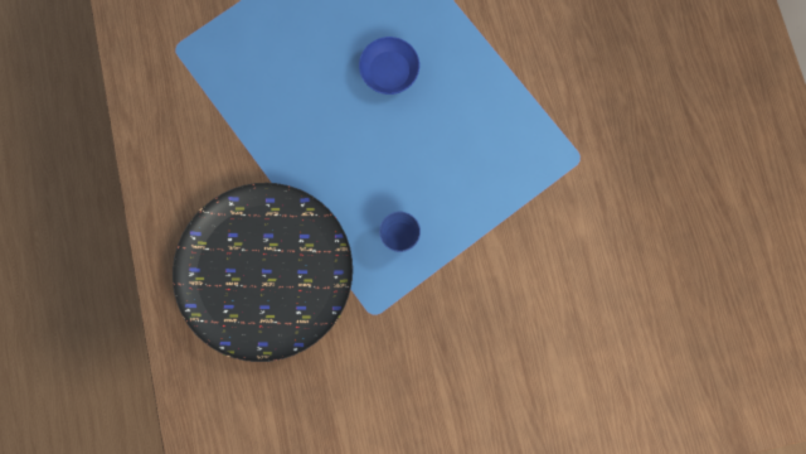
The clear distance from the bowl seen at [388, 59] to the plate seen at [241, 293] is 7 in.
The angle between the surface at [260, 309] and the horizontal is 0 deg.
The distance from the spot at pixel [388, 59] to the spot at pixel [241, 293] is 16 in.
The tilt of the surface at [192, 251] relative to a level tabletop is 27 deg.
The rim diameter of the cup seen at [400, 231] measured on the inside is 2 in.
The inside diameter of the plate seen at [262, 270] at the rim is 10 in.
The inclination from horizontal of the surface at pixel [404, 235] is 1 deg.
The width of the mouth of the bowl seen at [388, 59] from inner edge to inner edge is 3 in.
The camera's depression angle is 79 deg.
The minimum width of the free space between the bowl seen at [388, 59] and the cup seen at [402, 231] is 7 in.
